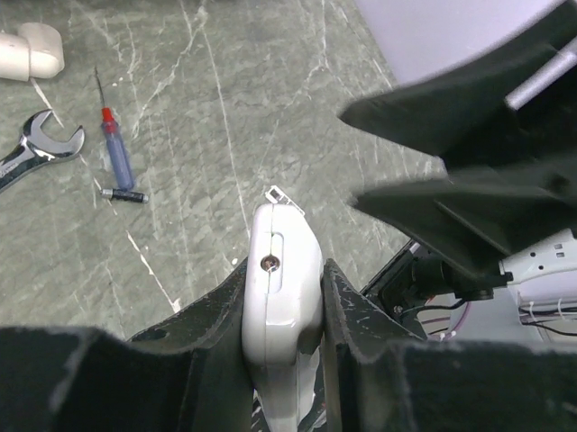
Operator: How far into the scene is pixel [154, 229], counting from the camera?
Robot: 0.401 metres
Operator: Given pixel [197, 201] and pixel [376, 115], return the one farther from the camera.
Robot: pixel [197, 201]
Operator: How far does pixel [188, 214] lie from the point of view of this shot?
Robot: 0.427 metres
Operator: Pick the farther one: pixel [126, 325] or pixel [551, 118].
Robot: pixel [126, 325]
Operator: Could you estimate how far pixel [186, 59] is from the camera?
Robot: 0.480 metres
